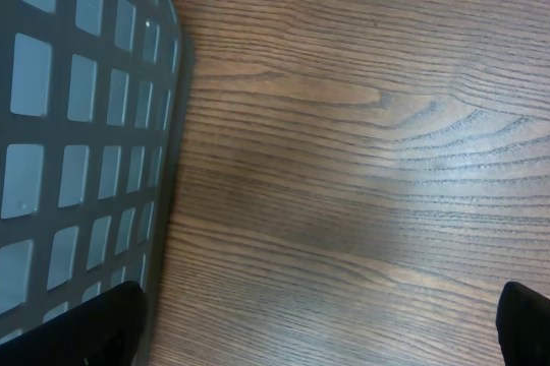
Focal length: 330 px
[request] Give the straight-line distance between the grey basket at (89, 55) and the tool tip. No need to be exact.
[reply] Roughly 0.14 m
